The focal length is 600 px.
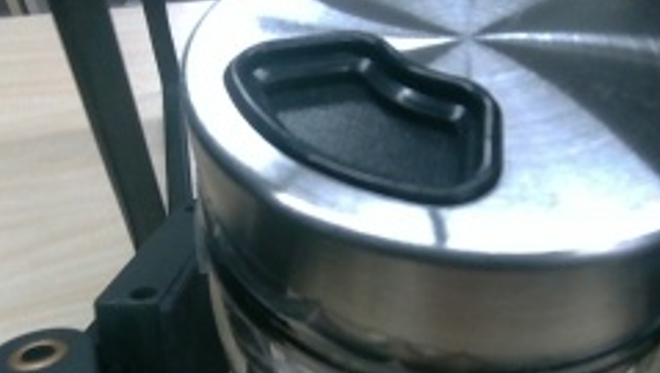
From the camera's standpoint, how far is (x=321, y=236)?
52 mm

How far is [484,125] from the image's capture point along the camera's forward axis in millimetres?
58

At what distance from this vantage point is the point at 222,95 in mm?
62

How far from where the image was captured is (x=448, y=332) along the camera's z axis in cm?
5.4

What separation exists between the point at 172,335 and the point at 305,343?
0.78 inches

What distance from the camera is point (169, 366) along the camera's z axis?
0.073 metres

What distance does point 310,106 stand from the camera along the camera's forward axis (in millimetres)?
62

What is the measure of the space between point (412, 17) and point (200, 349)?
5.0cm

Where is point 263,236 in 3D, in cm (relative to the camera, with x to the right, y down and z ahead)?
(-0.6, 0.5, 5.6)

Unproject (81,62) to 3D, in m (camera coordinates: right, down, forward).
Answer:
(-0.066, -0.033, 0.166)

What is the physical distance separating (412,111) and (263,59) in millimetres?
17

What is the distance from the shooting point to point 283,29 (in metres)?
0.069

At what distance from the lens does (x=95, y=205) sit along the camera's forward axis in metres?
0.323

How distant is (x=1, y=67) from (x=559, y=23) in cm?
42.9

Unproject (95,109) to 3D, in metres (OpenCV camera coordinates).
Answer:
(-0.065, -0.022, 0.173)

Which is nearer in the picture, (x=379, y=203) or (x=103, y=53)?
(x=379, y=203)

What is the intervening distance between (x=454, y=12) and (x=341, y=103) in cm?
2.1

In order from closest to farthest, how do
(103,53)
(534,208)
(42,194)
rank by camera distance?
(534,208) → (103,53) → (42,194)

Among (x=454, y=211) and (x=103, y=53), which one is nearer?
(x=454, y=211)

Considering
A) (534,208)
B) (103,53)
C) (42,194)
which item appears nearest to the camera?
(534,208)

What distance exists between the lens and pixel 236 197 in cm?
5.7

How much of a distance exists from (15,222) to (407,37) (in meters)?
0.299
